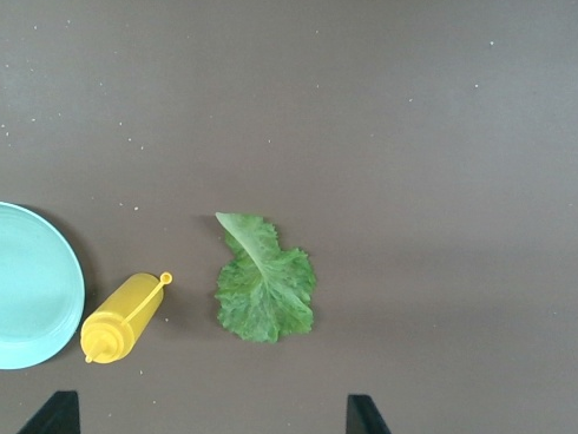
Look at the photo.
<question>In the wrist camera image, does the yellow squeeze bottle need to be moved right or left to be at the leaf?
a: right
b: left</question>
<answer>a</answer>
<question>With a forward move of 5 inches, do the fingertips end up beyond where they'd be level with the yellow squeeze bottle?
a: Yes
b: No</question>
<answer>b</answer>
<question>Does pushing the gripper 6 inches ahead make its fingertips undershoot the leaf?
a: Yes
b: No</question>
<answer>a</answer>
